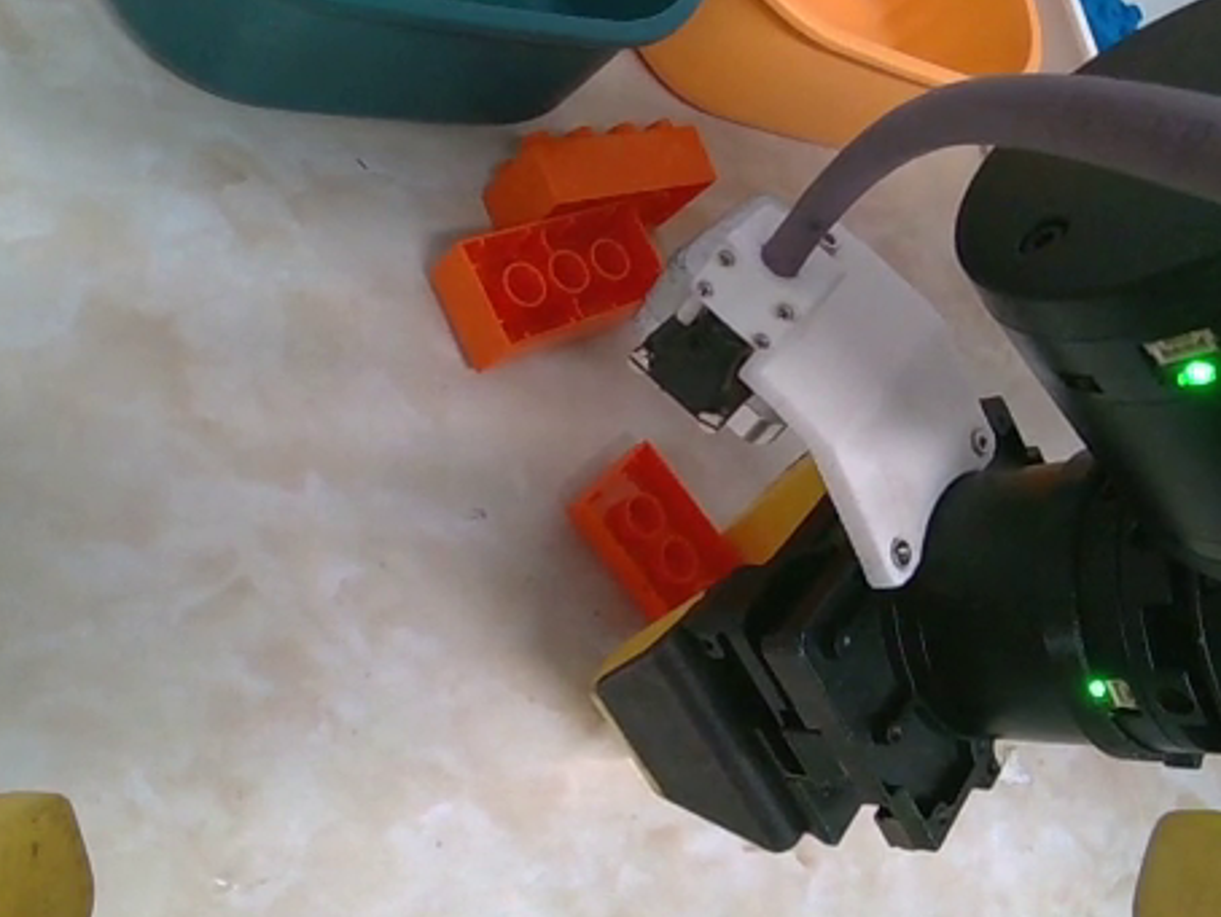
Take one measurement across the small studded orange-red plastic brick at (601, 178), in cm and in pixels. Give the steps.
True size: about 7.0 cm
Edges: (489, 187), (714, 170)
Apparent size = sqrt((714 - 489)^2 + (187 - 170)^2) = 226 px
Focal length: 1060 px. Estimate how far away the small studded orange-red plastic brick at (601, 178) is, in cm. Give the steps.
Depth = focal length * true size / apparent size = 1060 * 7.0 / 226 = 32.8 cm
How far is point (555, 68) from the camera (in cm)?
28.2
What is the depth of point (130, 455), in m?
0.238
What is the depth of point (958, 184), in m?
0.454
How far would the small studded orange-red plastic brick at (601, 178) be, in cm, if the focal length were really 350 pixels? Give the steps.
Depth = focal length * true size / apparent size = 350 * 7.0 / 226 = 10.8 cm
